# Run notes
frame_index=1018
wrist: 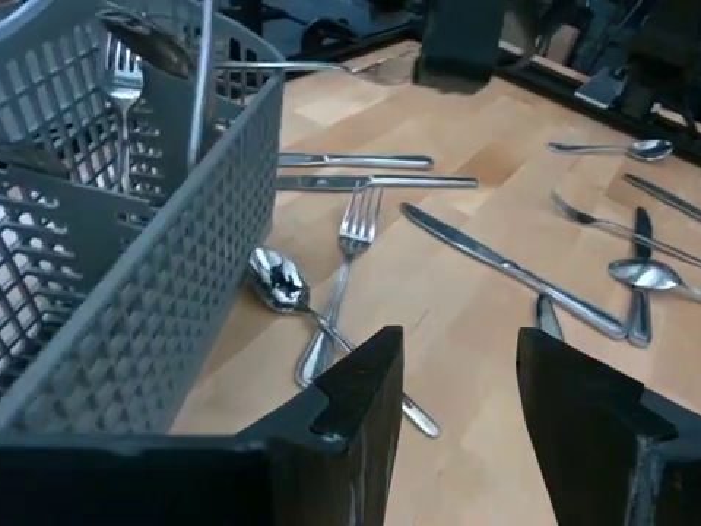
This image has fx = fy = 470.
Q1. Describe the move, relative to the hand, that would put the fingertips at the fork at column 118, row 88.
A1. 16.5 cm to the left, 6.0 cm up, 17.6 cm forward

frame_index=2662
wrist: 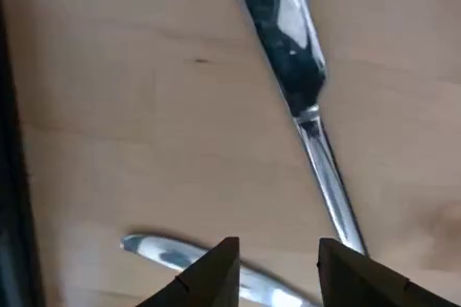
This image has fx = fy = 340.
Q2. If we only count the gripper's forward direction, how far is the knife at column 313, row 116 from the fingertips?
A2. approximately 4.9 cm

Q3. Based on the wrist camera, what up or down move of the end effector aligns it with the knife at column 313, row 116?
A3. 3.7 cm up

